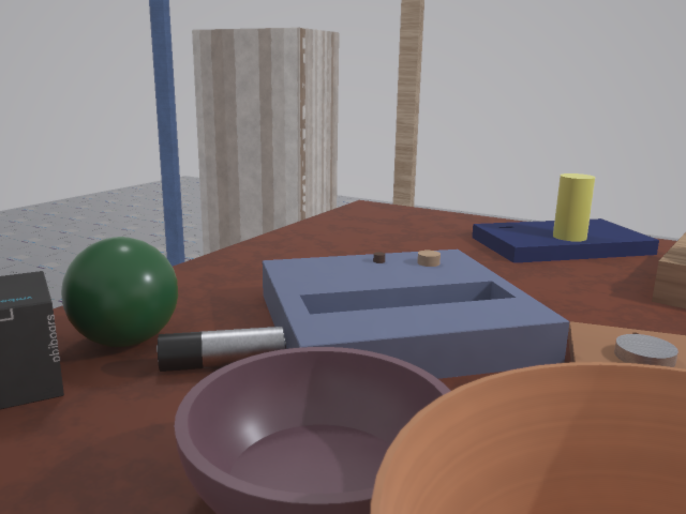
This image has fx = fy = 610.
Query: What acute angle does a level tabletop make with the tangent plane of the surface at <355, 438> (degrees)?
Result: 0
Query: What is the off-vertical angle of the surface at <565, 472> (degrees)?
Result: 17
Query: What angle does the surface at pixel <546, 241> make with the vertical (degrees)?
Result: 88
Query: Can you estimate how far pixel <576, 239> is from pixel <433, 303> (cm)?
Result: 22.8
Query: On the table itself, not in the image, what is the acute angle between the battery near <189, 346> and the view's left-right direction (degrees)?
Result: 11
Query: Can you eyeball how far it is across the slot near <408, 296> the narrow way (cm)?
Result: 3.3
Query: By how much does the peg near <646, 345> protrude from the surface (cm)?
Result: 0.7
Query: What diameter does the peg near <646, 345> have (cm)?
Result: 3.2
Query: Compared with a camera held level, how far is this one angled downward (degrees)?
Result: 17
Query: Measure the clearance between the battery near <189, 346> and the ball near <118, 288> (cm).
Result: 1.1
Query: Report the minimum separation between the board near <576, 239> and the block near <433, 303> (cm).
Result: 8.2
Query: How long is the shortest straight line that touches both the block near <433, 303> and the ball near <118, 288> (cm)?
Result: 6.1
